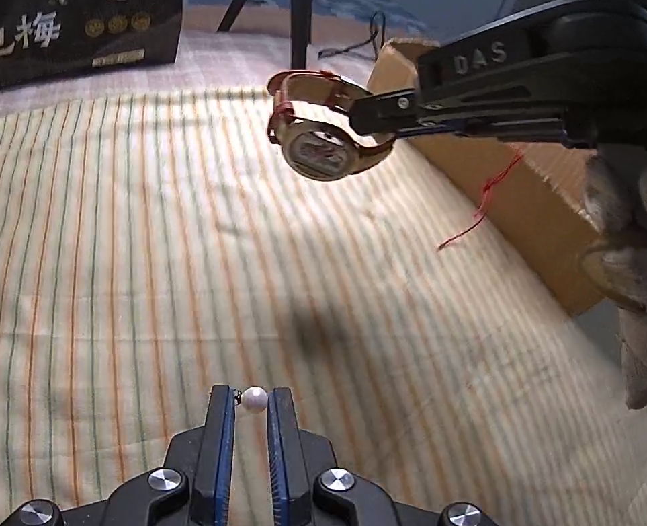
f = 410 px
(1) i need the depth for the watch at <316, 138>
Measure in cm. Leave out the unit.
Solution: 17
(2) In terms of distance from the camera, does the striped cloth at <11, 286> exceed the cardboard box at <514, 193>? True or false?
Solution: false
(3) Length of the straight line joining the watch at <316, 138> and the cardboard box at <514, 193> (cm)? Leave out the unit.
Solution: 17
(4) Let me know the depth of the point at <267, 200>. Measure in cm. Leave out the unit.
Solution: 24
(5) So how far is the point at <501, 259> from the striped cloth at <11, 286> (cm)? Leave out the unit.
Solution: 30
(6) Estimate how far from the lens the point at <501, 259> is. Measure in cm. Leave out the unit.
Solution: 27
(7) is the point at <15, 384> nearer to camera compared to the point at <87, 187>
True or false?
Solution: true
